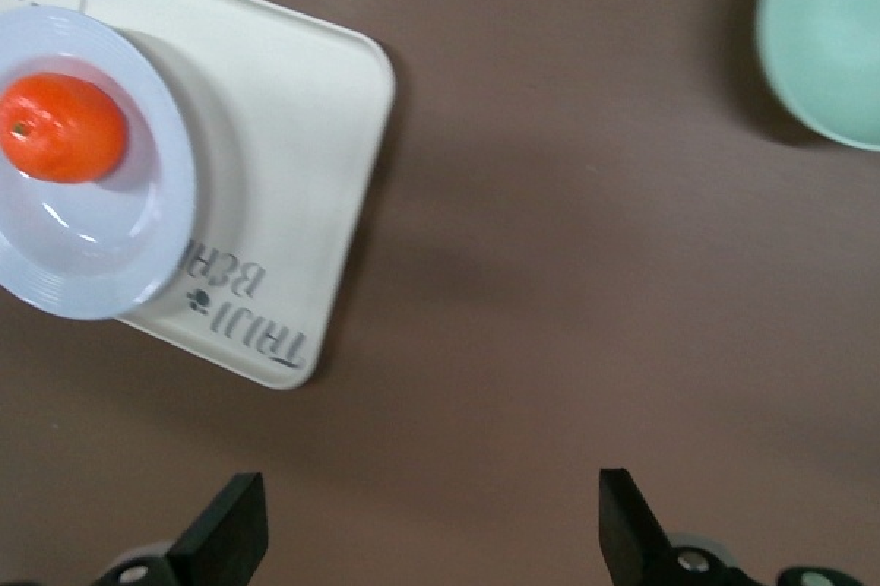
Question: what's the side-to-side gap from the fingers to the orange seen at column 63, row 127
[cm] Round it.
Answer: Left 26 cm.

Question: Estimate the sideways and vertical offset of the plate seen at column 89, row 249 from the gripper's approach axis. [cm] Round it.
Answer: Left 30 cm; up 4 cm.

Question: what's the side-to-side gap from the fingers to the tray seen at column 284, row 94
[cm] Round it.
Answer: Left 12 cm.

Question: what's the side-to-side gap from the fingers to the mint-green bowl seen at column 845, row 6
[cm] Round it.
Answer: Right 22 cm.

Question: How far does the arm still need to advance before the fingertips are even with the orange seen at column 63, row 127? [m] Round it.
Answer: Roughly 0.24 m.

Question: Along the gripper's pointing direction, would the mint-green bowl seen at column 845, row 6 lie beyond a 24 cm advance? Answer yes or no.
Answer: No.

